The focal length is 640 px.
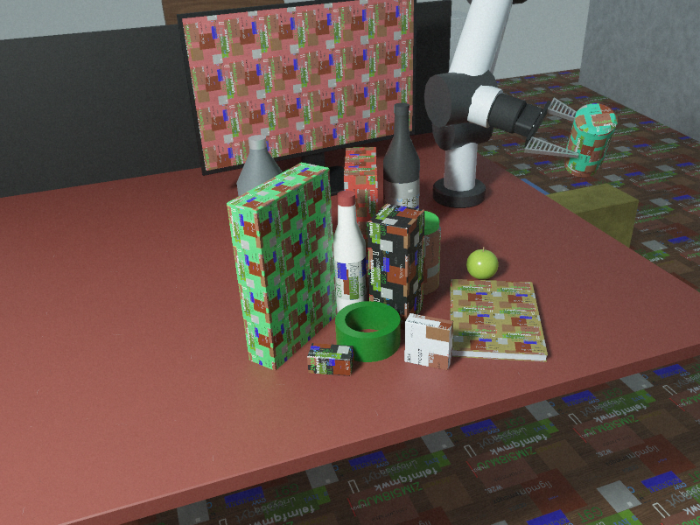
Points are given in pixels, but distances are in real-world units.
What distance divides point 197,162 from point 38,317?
76.5 cm

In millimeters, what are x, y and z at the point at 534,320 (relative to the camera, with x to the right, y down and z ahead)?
(317, 100, 1097)

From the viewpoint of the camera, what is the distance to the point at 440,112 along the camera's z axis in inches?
47.76

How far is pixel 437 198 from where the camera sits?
1554mm

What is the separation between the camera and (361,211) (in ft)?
4.104

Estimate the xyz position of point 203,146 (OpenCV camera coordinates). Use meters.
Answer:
(-0.347, -0.274, 1.505)

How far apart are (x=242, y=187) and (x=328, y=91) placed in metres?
0.591

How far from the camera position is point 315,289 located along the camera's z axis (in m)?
1.070

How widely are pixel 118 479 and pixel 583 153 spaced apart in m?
0.913

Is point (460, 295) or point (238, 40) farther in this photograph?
point (238, 40)

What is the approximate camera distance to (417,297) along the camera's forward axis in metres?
1.129

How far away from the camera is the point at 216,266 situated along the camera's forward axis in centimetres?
133.1

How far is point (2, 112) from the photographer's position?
1605 millimetres

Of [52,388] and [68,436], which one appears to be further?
[52,388]

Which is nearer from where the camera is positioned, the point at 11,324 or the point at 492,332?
the point at 492,332

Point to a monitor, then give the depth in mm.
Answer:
(298, 78), 1535 mm

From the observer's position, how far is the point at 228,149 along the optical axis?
153.5 centimetres

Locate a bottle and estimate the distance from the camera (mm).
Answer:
(349,254), 1081 mm

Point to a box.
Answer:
(284,262)

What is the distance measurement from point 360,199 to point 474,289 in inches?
10.96
